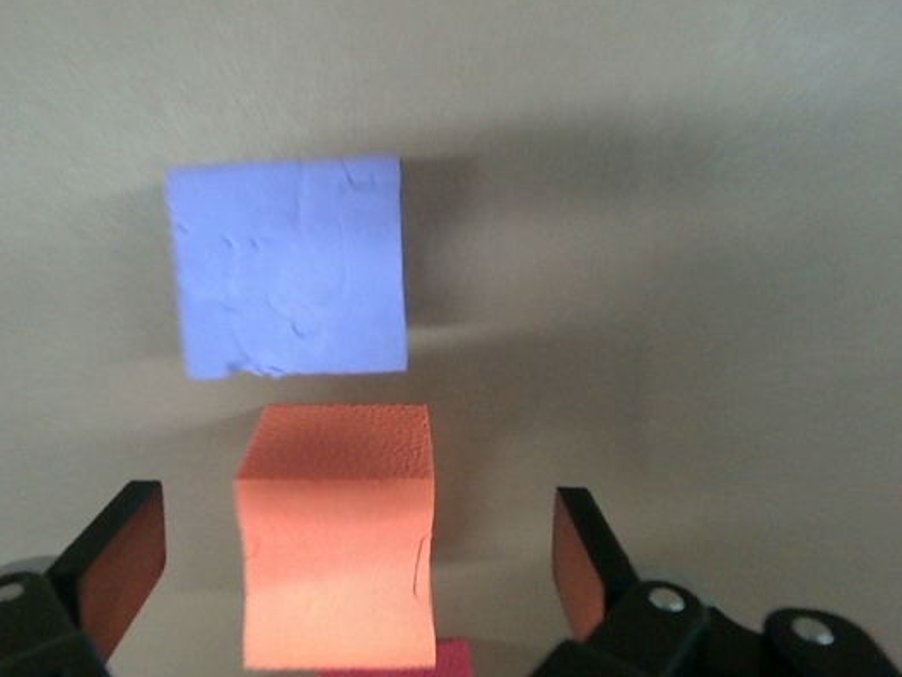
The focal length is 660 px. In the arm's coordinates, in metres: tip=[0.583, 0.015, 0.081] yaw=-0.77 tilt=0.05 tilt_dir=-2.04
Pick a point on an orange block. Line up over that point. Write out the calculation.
Orange block: pixel (337, 558)
Spot straight below the gripper: (365, 473)
Error right in the image ≈ -0.009 m
Error up in the image ≈ -0.024 m
Image right, in the arm's axes = (cos(yaw), sin(yaw)) = (cos(-0.77), sin(-0.77)) = (0.718, -0.696)
Image up, in the arm's axes = (-sin(yaw), cos(yaw)) = (0.696, 0.718)
Move = error right * image right + error up * image up = -0.009 * (0.718, -0.696) + (-0.024) * (0.696, 0.718) = (-0.023, -0.011) m
Goal = tip + move = (0.583, 0.015) + (-0.023, -0.011) = (0.560, 0.004) m
Distance to move = sqrt((-0.023)^2 + (-0.011)^2) = 0.025 m
Lined up already (within 0.02 m)? 0.025 >= 0.02, so no
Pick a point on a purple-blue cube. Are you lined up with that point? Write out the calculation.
Purple-blue cube: pixel (291, 269)
Spot straight below the gripper: (365, 473)
Error right in the image ≈ -0.019 m
Error up in the image ≈ 0.061 m
Image right, in the arm's axes = (cos(yaw), sin(yaw)) = (cos(-0.77), sin(-0.77)) = (0.718, -0.696)
Image up, in the arm's axes = (-sin(yaw), cos(yaw)) = (0.696, 0.718)
Move = error right * image right + error up * image up = -0.019 * (0.718, -0.696) + 0.061 * (0.696, 0.718) = (0.029, 0.057) m
Goal = tip + move = (0.583, 0.015) + (0.029, 0.057) = (0.612, 0.072) m
Distance to move = sqrt(0.029^2 + 0.057^2) = 0.064 m
Lined up (within 0.02 m)? 0.064 >= 0.02, so no
